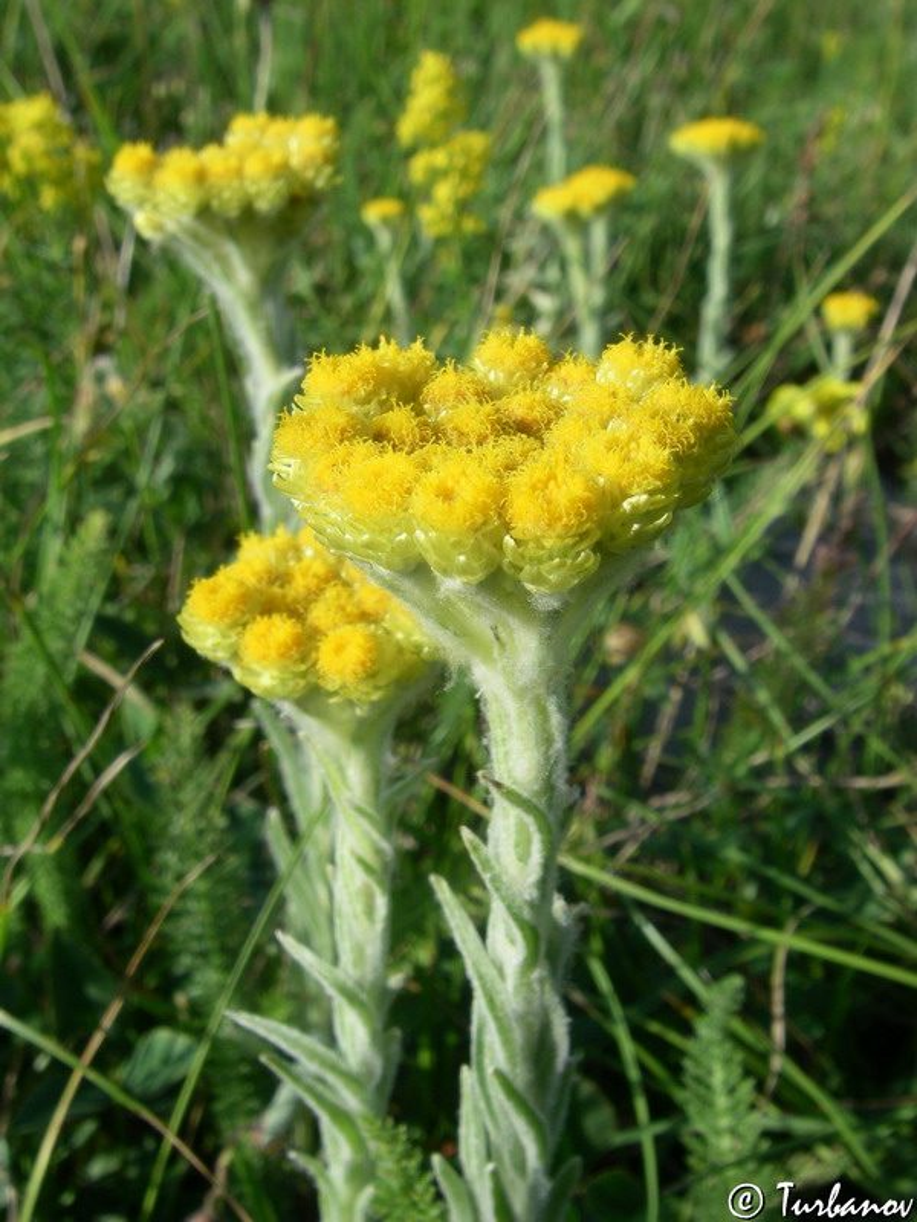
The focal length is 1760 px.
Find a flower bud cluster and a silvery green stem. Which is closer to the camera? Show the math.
Flower bud cluster: at (502, 455), depth ≈ 15.6 cm
Silvery green stem: at (251, 339), depth ≈ 23.2 cm
Comparison: 15.6 < 23.2
Closer to the camera: flower bud cluster
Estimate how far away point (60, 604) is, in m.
0.23
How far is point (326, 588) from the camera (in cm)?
18.5
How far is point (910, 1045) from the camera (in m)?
0.23
